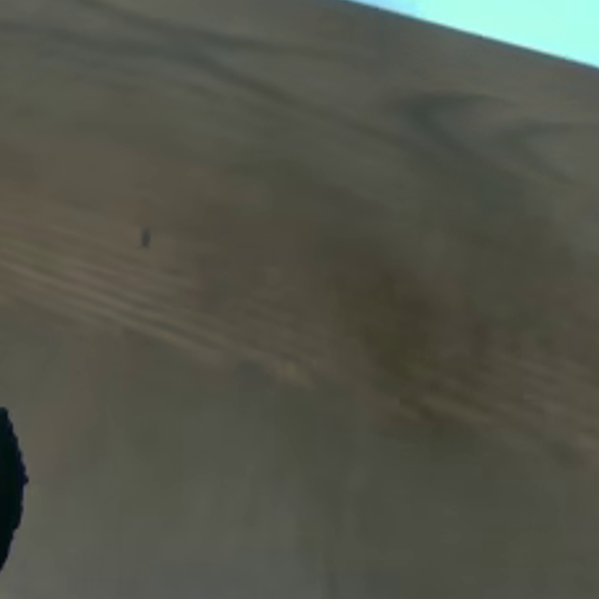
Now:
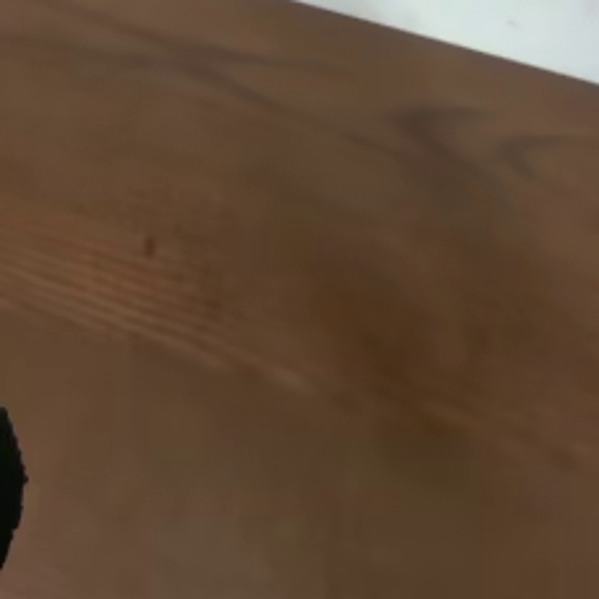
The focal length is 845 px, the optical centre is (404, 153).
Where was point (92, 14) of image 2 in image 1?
[86, 0]
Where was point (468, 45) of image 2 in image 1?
[470, 29]
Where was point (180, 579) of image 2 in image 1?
[177, 578]
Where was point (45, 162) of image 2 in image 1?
[39, 152]
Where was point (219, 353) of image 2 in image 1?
[216, 348]
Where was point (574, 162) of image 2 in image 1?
[579, 148]
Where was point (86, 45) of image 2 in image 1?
[80, 32]
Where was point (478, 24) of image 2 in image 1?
[480, 8]
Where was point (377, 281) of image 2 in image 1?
[377, 272]
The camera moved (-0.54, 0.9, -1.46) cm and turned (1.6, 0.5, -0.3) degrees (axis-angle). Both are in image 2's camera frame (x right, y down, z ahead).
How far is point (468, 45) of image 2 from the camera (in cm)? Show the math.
Match in image 1: (470, 29)
Lens distortion: small
With the camera's turn undone = (470, 29) rotated by (-1.6, -0.5, 0.3) degrees = (463, 53)
Shift in y = 53 - 45 = 8 px, too small to triangulate
Depth by eye ≈ 78.9 cm
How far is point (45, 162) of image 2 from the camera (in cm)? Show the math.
Match in image 1: (39, 152)
Lens distortion: small
With the camera's turn undone = (39, 152) rotated by (-1.6, -0.5, 0.3) degrees = (30, 174)
Shift in x = 30 - 45 = -15 px
Pixels from centre = 30 - 404 = -374 px
Depth = (focal length · move right - pixels from centre · move ahead) / shift = (845 · (-0.54) - (-374) · (-1.46)) / (-15) = (-456.3 - 546.04) / (-15) = -1002.34 / (-15) = 66.8 cm
